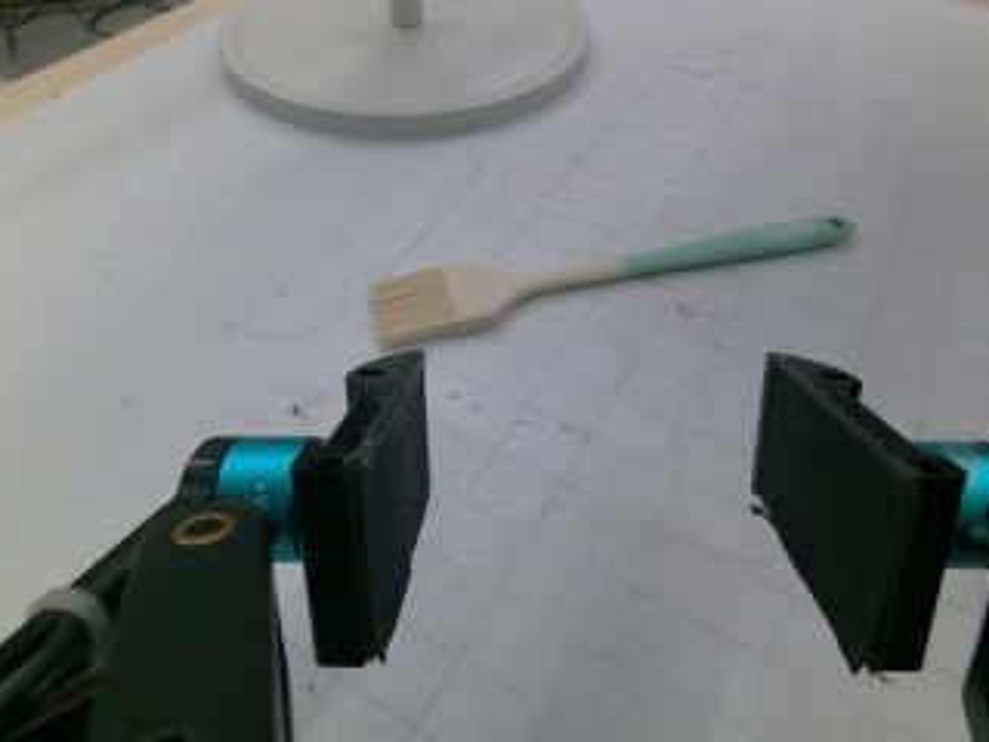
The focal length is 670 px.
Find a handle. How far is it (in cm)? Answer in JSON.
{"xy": [798, 236], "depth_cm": 27.7}
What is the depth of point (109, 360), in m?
0.234
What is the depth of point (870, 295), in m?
0.265
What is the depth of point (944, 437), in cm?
22.2
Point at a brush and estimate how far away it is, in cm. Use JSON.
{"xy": [449, 301], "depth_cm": 24.6}
